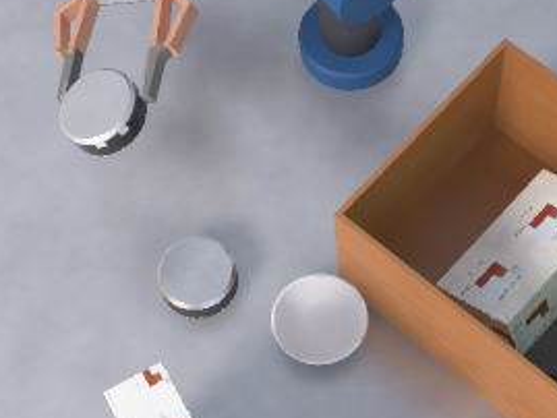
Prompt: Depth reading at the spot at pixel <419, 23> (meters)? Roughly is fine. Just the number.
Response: 1.6

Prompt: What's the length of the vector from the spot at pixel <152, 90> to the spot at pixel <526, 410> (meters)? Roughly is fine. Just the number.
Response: 0.5

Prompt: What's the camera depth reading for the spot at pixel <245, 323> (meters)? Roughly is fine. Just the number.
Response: 1.4

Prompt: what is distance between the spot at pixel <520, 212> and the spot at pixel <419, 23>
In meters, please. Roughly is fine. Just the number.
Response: 0.3

